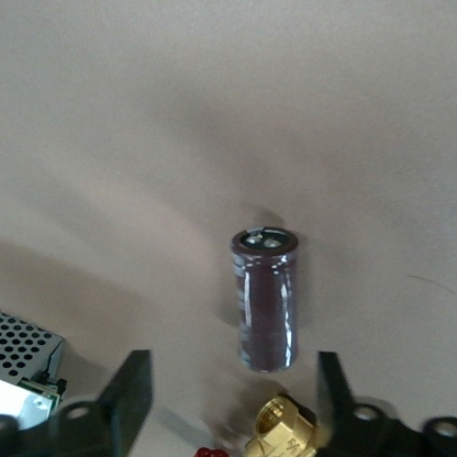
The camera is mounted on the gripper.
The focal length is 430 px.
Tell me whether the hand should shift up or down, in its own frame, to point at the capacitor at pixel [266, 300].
up
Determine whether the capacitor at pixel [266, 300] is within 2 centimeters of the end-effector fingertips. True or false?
false
